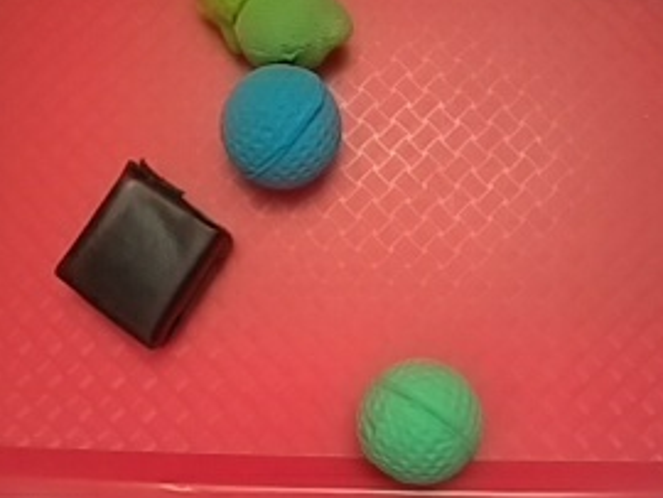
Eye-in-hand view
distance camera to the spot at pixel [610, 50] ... 300 mm
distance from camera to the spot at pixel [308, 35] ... 275 mm
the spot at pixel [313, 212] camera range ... 295 mm
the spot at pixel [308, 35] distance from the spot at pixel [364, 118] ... 39 mm
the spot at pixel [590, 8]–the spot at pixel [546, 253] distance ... 95 mm
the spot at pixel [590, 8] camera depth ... 302 mm
